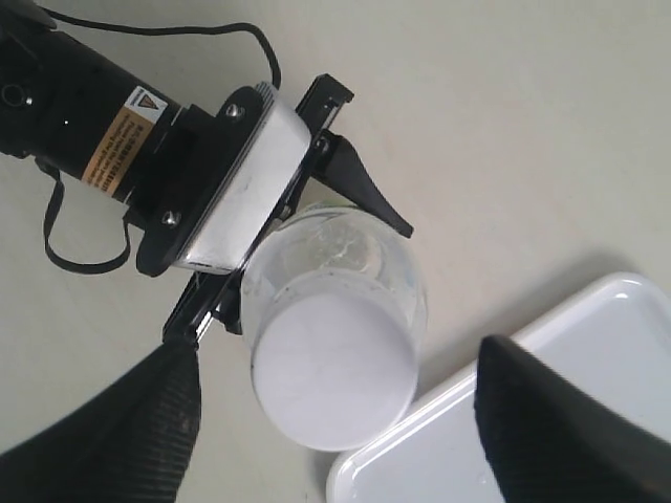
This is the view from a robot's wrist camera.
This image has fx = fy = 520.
**So how far away from us is pixel x=346, y=412 in this picture? Measure in m.**
0.114

**So how far away from us is pixel x=49, y=419 in this picture? Measure in m.**
0.330

**So how far away from us is the tray @ x=440, y=461 in this picture? Measure in m.**
0.334

**So how far away from us is pixel x=412, y=21 in this picture? Measure in m.**
0.363

**So how far away from us is pixel x=91, y=264 in this picture? Measure in m.**
0.338

**So how far away from us is the white bottle cap @ x=332, y=370 in this picture? Measure in m.**
0.114

**Is the separation between pixel x=96, y=105 and the camera under 0.4 m? (yes/no)**
Yes

